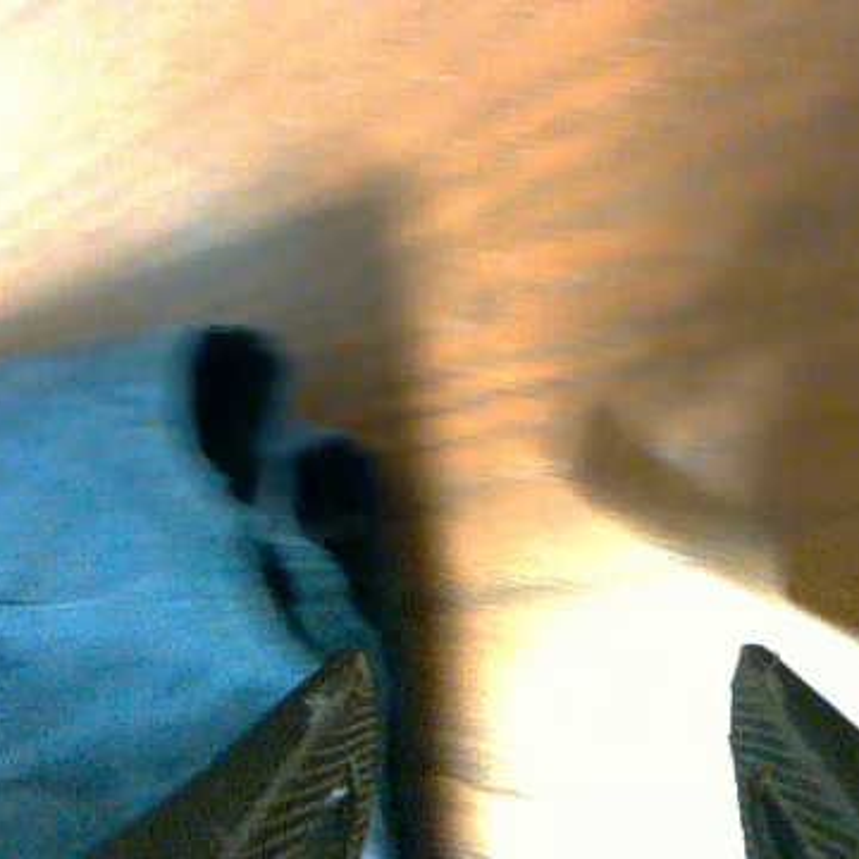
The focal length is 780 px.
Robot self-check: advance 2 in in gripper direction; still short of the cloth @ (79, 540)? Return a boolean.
True
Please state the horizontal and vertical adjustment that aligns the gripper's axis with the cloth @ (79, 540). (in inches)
Left by 4.3 in, down by 1.1 in
